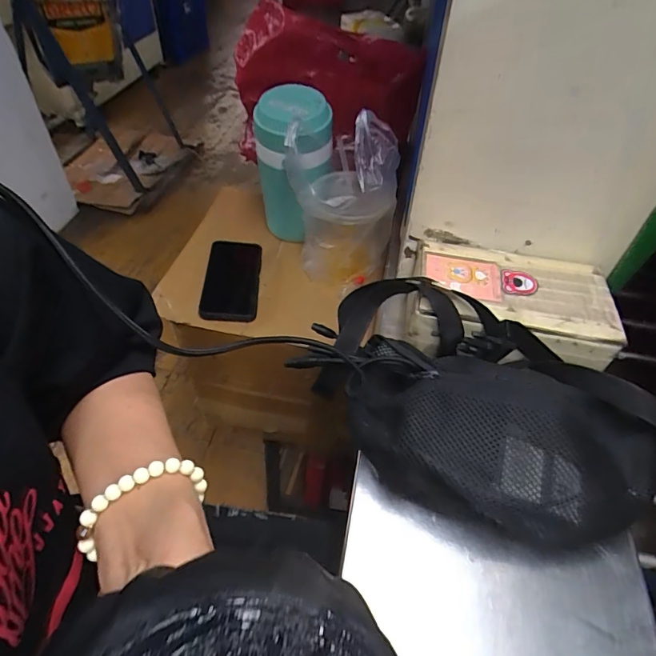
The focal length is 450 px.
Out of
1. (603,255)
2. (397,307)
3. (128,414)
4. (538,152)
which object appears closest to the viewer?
(128,414)

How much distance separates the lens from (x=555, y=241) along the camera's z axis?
48.4 cm

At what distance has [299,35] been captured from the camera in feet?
2.215

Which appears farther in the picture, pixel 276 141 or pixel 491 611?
pixel 276 141

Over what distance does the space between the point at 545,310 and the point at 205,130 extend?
244.6cm

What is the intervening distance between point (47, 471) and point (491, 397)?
30.7 cm

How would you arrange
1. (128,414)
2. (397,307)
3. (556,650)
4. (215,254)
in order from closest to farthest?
1. (128,414)
2. (556,650)
3. (397,307)
4. (215,254)

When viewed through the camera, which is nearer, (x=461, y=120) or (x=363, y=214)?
(x=461, y=120)

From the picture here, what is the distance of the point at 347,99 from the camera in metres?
0.770

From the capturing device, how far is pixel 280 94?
2.013 feet

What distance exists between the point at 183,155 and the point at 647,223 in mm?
2245

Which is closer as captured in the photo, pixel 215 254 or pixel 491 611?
pixel 491 611

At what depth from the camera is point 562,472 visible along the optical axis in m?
0.350

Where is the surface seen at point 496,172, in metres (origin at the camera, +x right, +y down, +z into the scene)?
(0.167, -0.154, 0.451)

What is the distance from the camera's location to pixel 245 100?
75.3 centimetres

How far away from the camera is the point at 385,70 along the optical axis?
70.6cm

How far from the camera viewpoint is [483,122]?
412 millimetres

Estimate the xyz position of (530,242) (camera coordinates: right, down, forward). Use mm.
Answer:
(218, -92, 492)

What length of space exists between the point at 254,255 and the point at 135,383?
1.572ft

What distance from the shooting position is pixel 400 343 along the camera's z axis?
1.446ft

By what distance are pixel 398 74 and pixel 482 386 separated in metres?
0.538

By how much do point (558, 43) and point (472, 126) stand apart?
8.6cm

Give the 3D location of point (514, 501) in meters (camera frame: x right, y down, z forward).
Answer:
(0.141, 0.131, 0.344)
